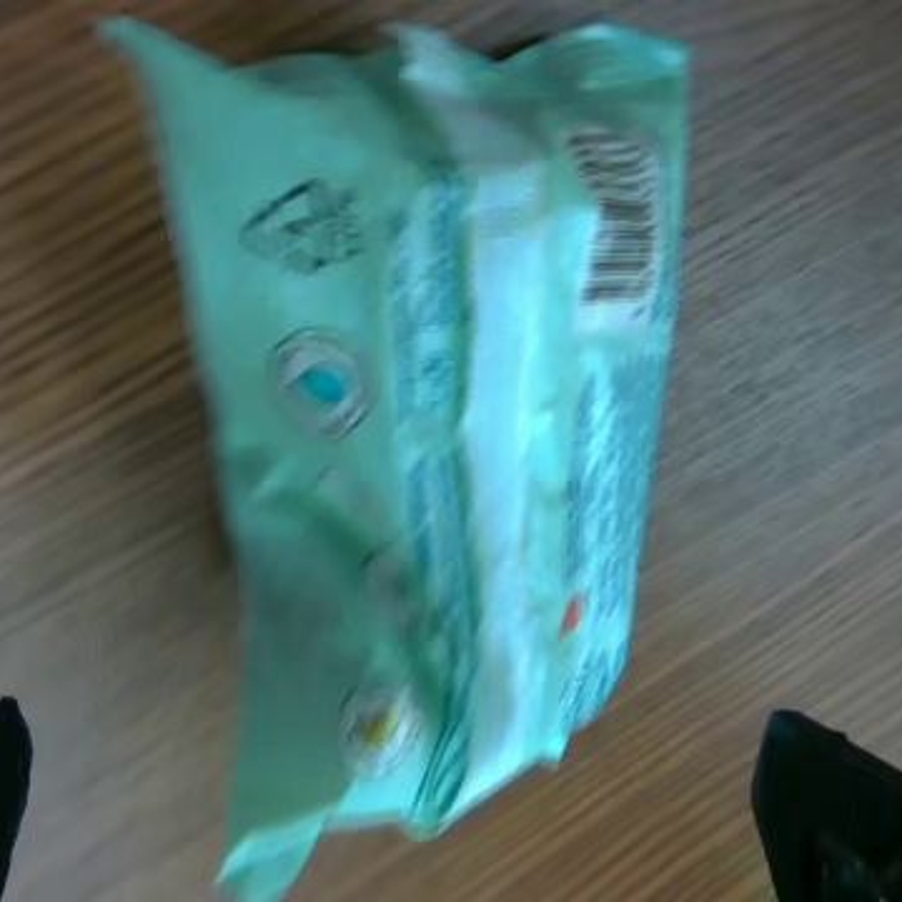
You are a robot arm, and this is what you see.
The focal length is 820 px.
The TCP must translate sideways to align with the teal packet, by 0.4 cm to the right.
In the eye-in-hand camera, the up/down gap between the gripper's aim and the teal packet is 5.9 cm up.
